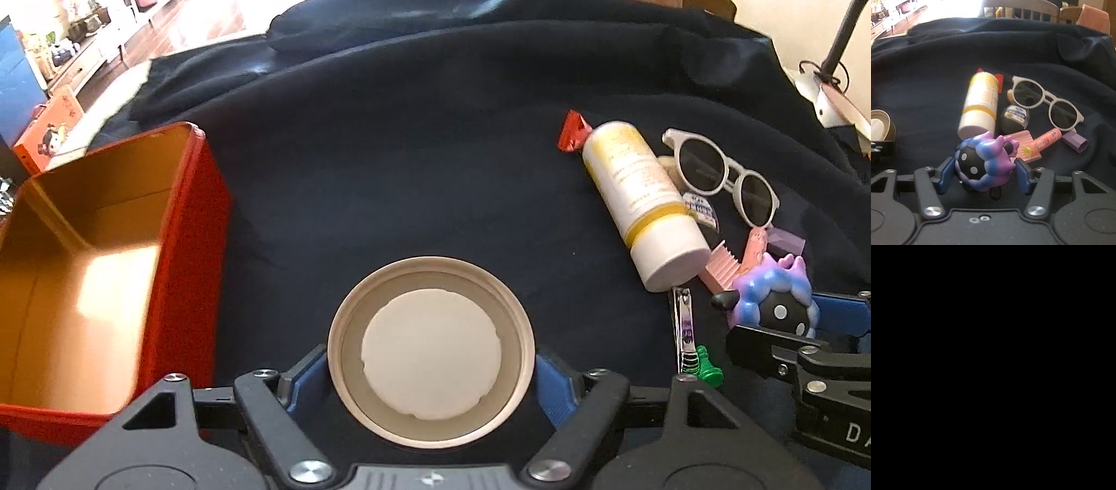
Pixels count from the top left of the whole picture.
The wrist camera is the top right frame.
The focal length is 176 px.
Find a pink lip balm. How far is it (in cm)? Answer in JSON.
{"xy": [1045, 141], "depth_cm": 21.2}
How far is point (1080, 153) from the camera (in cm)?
20.3
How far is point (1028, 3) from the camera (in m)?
0.74
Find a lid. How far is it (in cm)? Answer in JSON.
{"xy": [872, 127], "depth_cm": 20.1}
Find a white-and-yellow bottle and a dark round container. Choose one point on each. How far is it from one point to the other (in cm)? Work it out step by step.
White-and-yellow bottle: pixel (981, 105), depth ≈ 21.8 cm
Dark round container: pixel (1015, 117), depth ≈ 23.8 cm
Difference in the image plane ≈ 4.8 cm
Depth difference = 23.8 - 21.8 = 2.0 cm
Distance = √(difference in the image plane² + depth difference²) = √(4.8² + 2.0²) = 5.2 cm
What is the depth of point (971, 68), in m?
0.33
